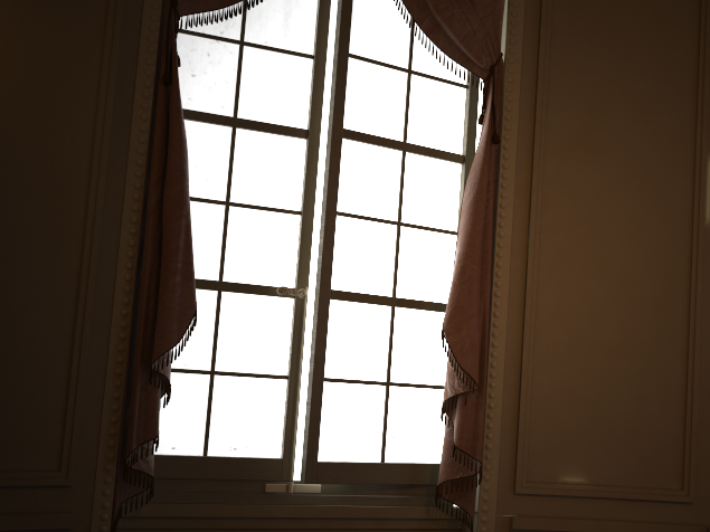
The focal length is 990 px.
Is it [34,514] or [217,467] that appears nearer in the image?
[34,514]

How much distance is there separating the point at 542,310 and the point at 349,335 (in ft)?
2.47

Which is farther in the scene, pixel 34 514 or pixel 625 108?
pixel 625 108

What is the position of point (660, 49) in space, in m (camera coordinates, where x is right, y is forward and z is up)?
(1.23, 3.92, 0.88)

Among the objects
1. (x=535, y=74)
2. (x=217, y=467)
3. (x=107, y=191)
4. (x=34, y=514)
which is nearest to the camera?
(x=34, y=514)

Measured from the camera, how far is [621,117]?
3.89 meters

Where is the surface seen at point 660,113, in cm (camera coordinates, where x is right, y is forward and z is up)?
(122, 388, 62)

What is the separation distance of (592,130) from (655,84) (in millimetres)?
327

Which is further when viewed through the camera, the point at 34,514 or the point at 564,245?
the point at 564,245

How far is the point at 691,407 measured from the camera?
146 inches

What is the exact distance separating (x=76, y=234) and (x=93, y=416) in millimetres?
588

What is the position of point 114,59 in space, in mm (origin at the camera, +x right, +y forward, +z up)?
(-782, 3417, 678)

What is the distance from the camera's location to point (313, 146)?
390cm

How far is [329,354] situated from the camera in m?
3.75

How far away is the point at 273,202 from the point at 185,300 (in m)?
0.67

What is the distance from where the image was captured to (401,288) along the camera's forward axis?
3.91 metres

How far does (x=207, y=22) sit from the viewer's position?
3.62m

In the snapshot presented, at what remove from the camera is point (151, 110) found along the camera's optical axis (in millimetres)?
3492

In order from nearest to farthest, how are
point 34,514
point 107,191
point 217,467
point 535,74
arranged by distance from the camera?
point 34,514 < point 107,191 < point 217,467 < point 535,74

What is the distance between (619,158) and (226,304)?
1.63m

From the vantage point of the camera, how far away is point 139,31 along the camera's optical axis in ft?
11.5

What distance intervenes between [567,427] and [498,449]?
0.29 meters

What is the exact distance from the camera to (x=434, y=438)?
12.9 ft
